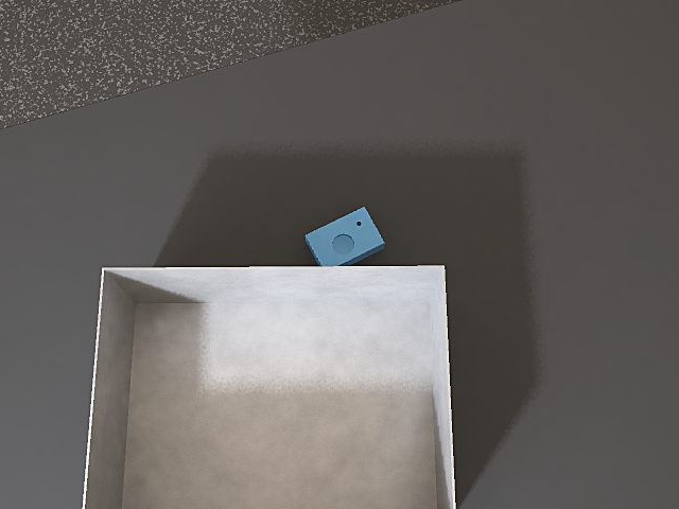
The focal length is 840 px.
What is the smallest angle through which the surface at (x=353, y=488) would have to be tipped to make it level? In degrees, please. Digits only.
0
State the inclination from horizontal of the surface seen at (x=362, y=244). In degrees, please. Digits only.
0
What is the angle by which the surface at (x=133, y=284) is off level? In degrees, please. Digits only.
90
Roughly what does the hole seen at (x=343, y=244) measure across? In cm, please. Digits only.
2
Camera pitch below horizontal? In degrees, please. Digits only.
72
